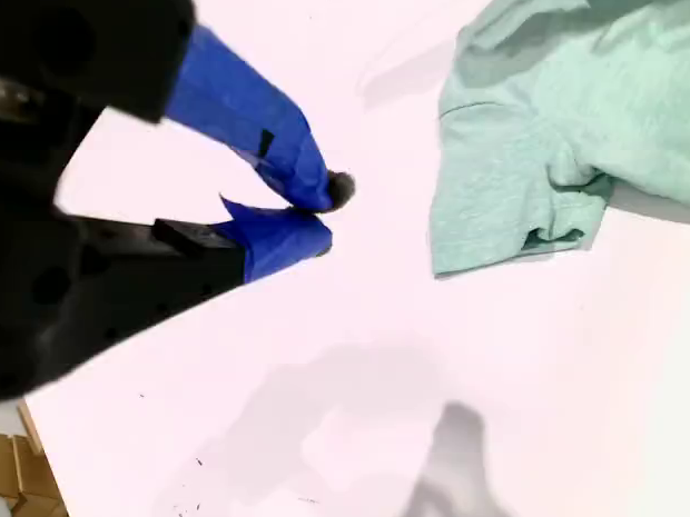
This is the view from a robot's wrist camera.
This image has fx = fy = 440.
The spot at pixel <573, 192> is at a depth of 0.12 m.
Looking through the camera, the spot at pixel <639, 414> is about 0.10 m away.
The distance from the camera to the spot at pixel <619, 190> comes out to 0.12 m.
From the viewpoint of this photo, the spot at pixel <578, 471> is 0.11 m away.
The spot at pixel <657, 457> is at a depth of 0.10 m.
The spot at pixel <578, 471> and the spot at pixel <639, 414> sit about 0.02 m from each other.
